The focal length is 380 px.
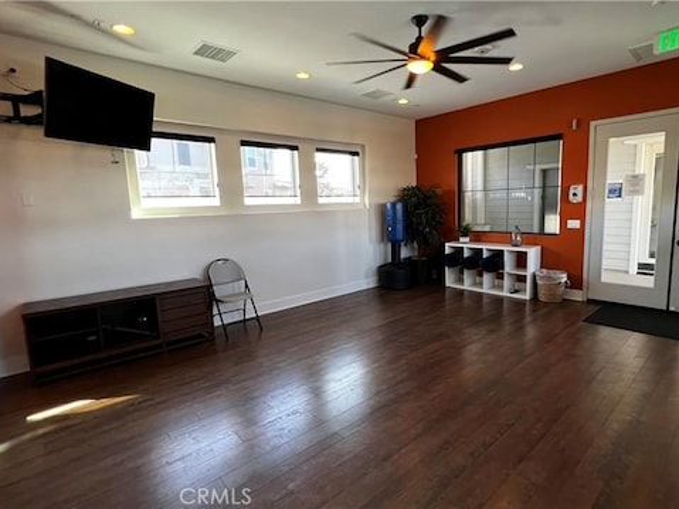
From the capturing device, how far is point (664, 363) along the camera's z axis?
297cm

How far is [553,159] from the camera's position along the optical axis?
5195 millimetres

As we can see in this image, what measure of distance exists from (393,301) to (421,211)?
1.69 m

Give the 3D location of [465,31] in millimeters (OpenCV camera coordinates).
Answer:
(1159, -2024, 3344)

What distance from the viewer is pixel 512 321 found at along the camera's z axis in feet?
14.1

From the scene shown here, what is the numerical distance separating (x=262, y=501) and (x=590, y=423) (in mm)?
2014

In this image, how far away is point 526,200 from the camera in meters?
5.59

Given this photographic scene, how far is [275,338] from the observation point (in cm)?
426

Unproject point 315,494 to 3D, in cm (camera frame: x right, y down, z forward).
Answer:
(-11, 121, 192)

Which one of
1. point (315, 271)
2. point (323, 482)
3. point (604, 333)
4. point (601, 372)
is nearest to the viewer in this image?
point (323, 482)

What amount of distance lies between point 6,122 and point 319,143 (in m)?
3.42

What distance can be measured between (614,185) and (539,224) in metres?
1.15

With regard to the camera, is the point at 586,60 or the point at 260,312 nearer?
the point at 586,60

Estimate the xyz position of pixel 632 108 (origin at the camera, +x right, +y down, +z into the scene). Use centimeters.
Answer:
(357, -177, 427)

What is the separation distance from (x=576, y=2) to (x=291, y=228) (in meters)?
4.00

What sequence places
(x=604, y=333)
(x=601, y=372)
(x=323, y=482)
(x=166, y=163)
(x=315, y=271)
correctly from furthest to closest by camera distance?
(x=315, y=271)
(x=166, y=163)
(x=604, y=333)
(x=601, y=372)
(x=323, y=482)

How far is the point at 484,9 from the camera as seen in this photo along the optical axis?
293 cm

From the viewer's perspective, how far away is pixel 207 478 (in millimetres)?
2110

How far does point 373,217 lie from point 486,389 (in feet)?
13.1

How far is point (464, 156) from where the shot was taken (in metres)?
6.32

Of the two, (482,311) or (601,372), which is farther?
(482,311)

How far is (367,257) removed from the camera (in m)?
6.42

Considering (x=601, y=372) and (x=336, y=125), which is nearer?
(x=601, y=372)
